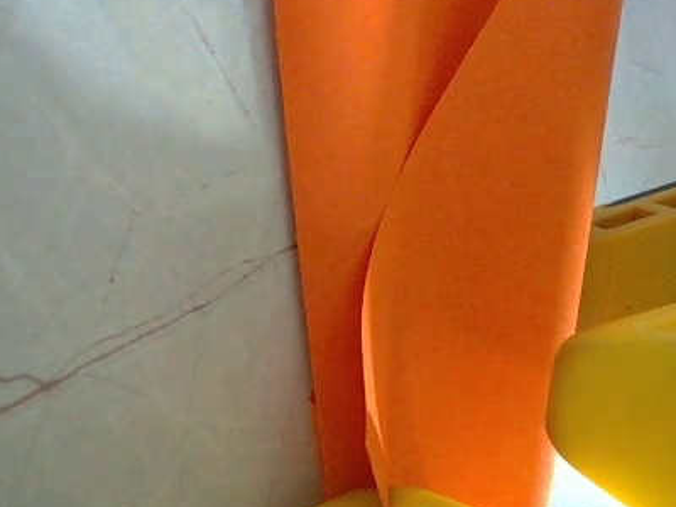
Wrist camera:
How far from the camera would you say the spot at pixel (622,406) is? Round it. Write numbers in words. three inches
When you look at this photo, can you tell me which of the two, the bench located at (54,205) or the spot at pixel (553,61), is positioned farther away from the camera that took it? the spot at pixel (553,61)
In this picture, how far from the camera is the spot at pixel (158,159)? Round it. Write numbers in words. three inches
What distance is the spot at pixel (416,492) from the camera at? Round it. Write numbers in words. three inches
How far apart are the spot at pixel (158,159) and the spot at pixel (531,365) in real space, point to point? Round it. Write numbers in words. two inches
